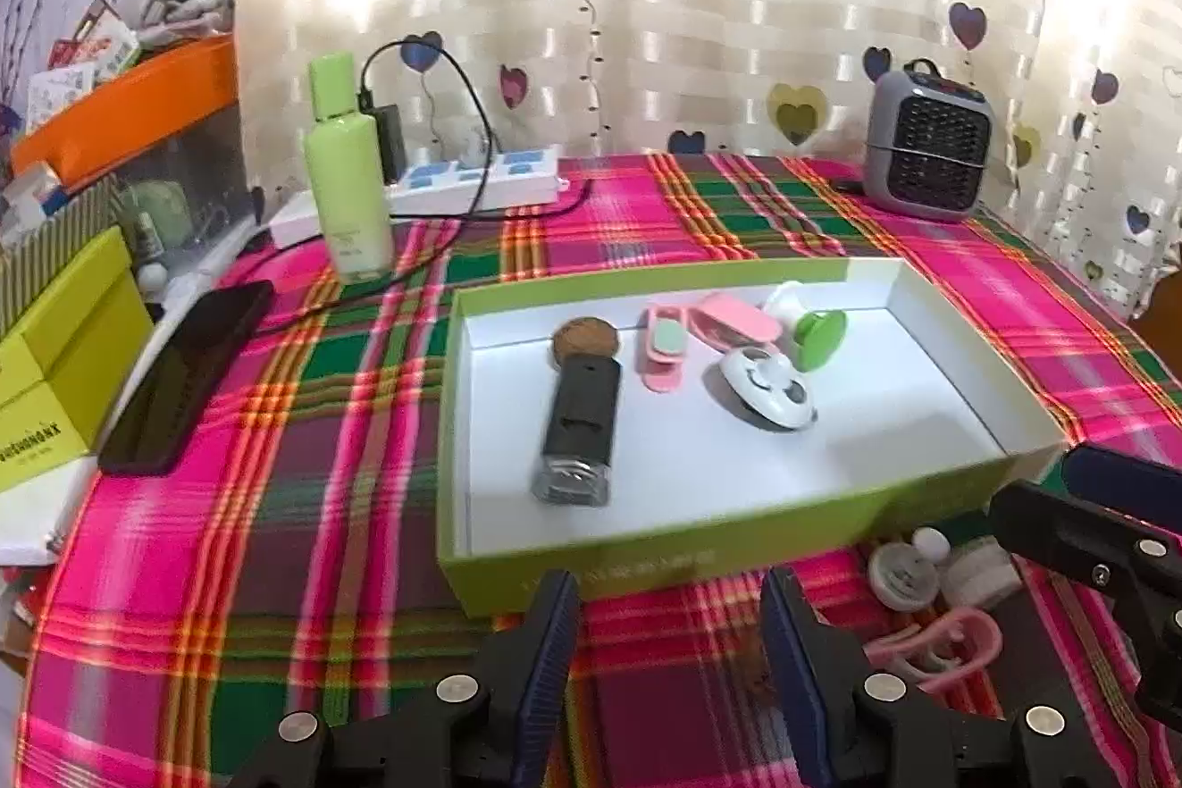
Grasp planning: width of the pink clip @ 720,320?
Approximately 2.6cm.
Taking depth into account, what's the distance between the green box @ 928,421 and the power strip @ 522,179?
It comes to 33.4cm.
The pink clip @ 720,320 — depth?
That's 24.8cm.
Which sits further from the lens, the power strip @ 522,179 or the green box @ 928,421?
Farther: the power strip
